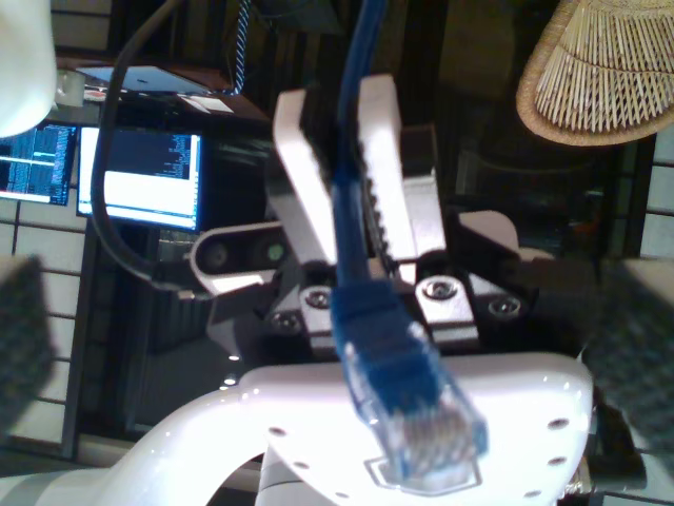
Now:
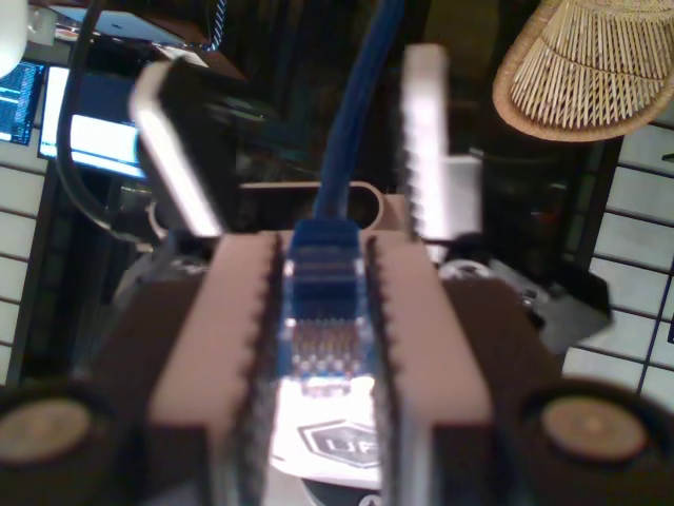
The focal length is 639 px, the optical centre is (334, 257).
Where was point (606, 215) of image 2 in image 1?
[647, 216]
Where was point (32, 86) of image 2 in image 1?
[66, 148]
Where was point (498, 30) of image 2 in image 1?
[515, 44]
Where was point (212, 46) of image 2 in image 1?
[235, 91]
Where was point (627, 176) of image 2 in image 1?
[664, 174]
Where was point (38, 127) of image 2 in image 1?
[75, 186]
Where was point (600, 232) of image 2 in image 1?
[644, 234]
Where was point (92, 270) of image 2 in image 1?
[136, 321]
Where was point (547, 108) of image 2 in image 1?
[574, 114]
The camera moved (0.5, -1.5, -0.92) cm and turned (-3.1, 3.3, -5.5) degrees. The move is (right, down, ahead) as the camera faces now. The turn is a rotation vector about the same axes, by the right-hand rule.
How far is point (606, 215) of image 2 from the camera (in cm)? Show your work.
Same point in image 1: (647, 216)
Lens distortion: small
Without the rotation = (647, 216) rotated by (3.1, -3.3, 5.5) degrees = (608, 211)
Parallax in y = 211 − 215 = -4 px, too small to triangulate
Estimated depth ≈ 232.8 cm
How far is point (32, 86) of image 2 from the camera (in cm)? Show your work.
Same point in image 1: (66, 148)
Lens distortion: small
Without the rotation = (66, 148) rotated by (3.1, -3.3, 5.5) degrees = (32, 81)
Parallax in y = 81 − 86 = -5 px, too small to triangulate
Estimated depth ≈ 213.3 cm
